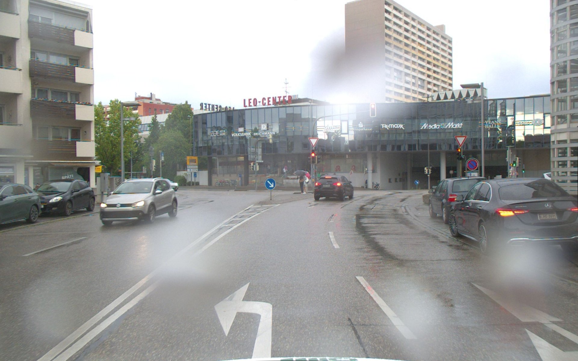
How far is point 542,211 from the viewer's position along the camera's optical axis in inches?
343

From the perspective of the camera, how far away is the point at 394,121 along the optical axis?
74248 millimetres

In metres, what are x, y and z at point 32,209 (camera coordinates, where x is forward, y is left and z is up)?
(17.58, 9.45, -1.11)

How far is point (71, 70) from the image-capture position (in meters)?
37.4

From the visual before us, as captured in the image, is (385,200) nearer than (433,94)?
Yes

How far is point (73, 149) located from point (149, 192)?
23.9m

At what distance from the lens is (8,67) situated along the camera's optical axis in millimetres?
26665

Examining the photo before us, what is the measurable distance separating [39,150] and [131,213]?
23857 mm

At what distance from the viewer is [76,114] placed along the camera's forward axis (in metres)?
37.8

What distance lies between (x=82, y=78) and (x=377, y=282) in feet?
121

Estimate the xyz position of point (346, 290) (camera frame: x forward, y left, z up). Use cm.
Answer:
(651, -70, -145)

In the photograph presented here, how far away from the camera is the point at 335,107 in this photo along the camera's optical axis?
73.8 meters

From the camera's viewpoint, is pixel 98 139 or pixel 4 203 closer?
pixel 4 203

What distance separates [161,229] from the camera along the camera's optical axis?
14.3 meters

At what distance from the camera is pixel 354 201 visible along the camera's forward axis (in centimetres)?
2752

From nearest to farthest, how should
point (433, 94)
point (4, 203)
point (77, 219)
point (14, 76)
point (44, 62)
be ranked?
point (4, 203) → point (77, 219) → point (14, 76) → point (44, 62) → point (433, 94)

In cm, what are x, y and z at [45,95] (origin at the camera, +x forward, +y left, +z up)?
(3842, 1962, 621)

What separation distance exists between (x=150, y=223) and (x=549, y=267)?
12382 millimetres

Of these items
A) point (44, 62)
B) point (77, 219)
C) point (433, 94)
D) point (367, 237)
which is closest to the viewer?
point (367, 237)

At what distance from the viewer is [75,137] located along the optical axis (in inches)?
1581

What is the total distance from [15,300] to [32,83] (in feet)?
119

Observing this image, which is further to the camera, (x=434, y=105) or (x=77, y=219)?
(x=434, y=105)

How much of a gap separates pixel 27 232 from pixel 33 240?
3176 mm
